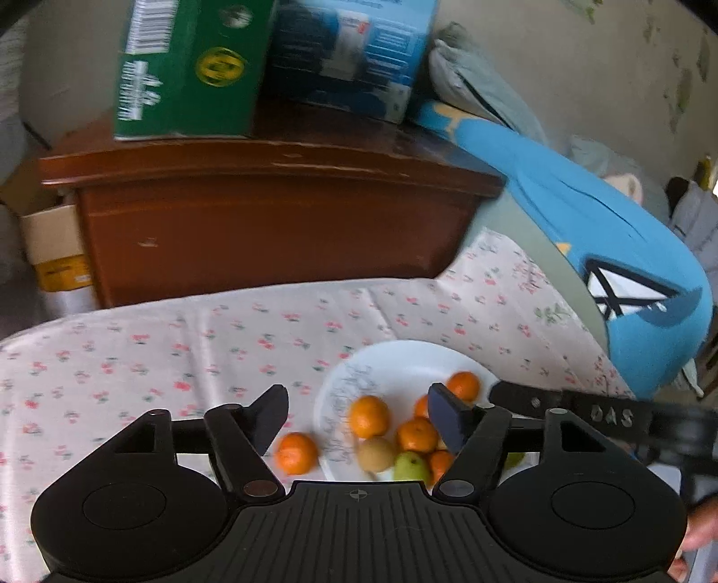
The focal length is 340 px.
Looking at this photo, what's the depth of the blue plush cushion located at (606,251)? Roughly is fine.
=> 26 cm
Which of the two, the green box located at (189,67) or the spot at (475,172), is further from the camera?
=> the spot at (475,172)
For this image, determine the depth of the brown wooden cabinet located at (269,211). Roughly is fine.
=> 29 cm
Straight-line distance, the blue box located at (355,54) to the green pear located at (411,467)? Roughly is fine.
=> 52 cm
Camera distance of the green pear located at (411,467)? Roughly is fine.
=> 21 cm
